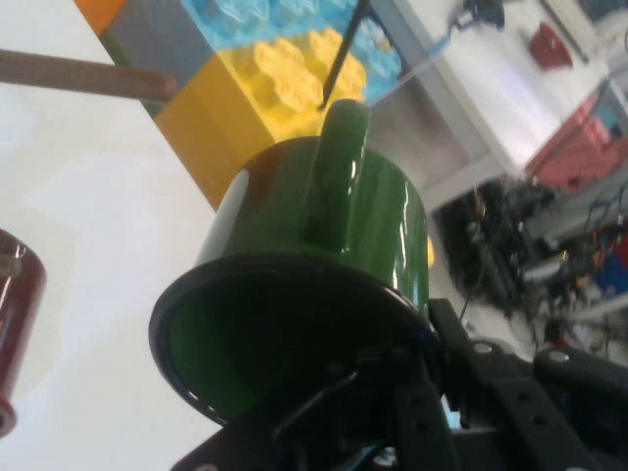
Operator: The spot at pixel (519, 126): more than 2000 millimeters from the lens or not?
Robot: No.
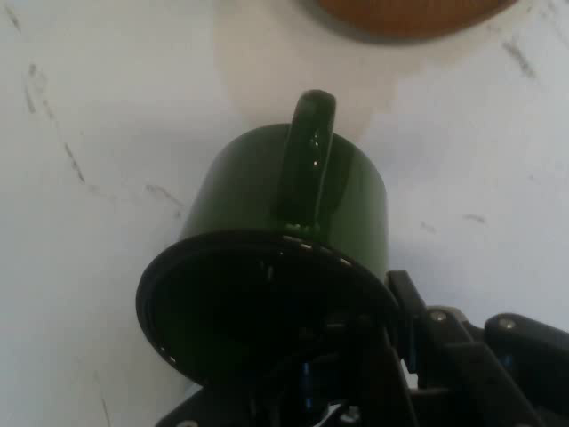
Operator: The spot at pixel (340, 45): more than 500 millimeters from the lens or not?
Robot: No.
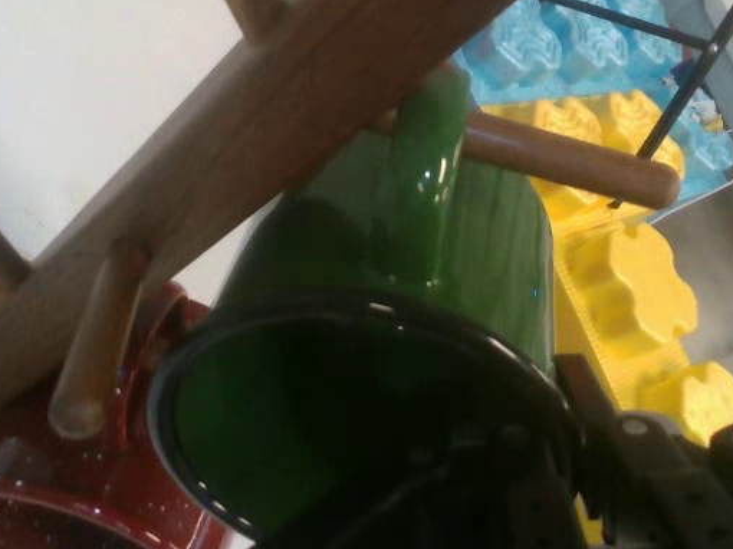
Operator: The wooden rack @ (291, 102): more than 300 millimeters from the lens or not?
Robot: No.
